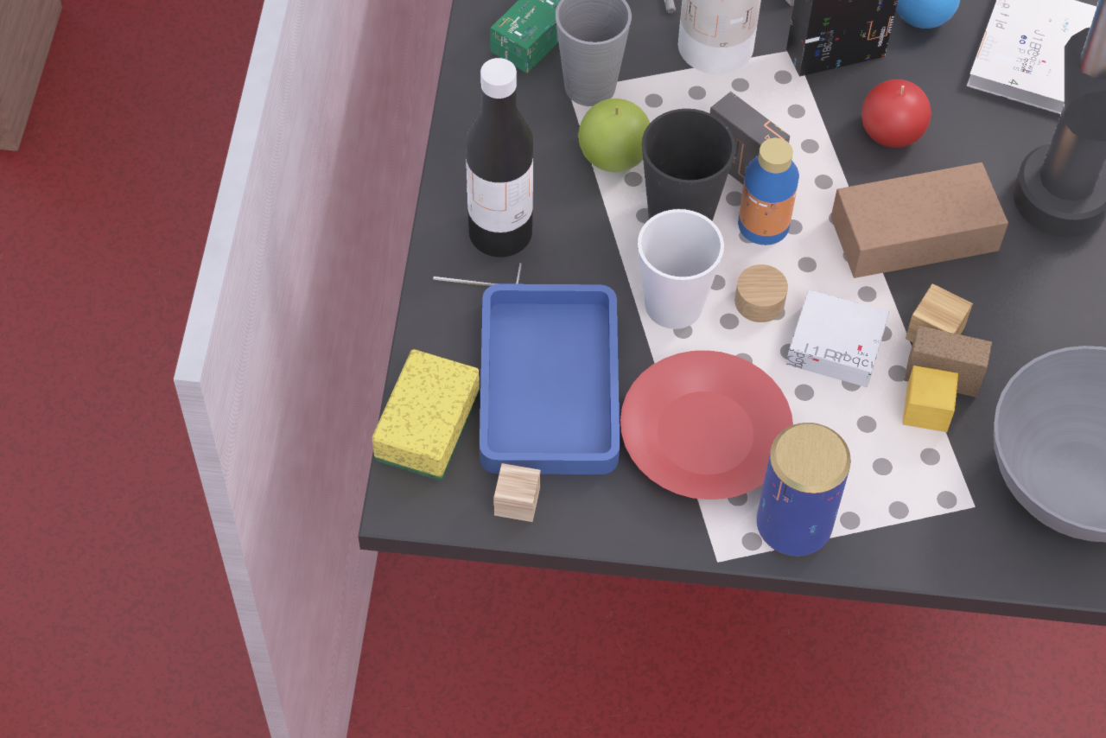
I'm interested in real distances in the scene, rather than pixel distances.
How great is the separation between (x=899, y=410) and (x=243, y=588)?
2.009 ft

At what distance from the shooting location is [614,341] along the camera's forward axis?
1.846 m

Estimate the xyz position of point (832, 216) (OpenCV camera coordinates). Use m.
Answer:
(0.264, -0.144, 1.944)

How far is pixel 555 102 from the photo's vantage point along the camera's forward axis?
202.1 centimetres

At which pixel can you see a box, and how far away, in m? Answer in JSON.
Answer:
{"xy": [837, 338], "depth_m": 1.847}

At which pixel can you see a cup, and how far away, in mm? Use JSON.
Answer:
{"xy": [678, 255], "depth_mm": 1878}

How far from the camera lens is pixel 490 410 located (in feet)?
6.008

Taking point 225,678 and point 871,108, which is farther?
point 225,678

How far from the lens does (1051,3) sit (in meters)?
2.073

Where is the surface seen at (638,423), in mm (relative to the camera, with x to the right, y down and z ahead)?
(76, 48, 1814)

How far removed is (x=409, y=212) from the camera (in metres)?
2.749

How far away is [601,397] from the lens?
184.0 cm

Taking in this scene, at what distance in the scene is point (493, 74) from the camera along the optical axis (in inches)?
68.52

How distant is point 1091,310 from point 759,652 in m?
0.937

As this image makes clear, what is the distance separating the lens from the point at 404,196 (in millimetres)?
2686

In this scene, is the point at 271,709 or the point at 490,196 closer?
the point at 490,196

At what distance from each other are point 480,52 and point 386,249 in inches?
21.57

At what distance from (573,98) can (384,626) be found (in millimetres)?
956

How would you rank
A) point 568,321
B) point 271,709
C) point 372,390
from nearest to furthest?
1. point 568,321
2. point 271,709
3. point 372,390
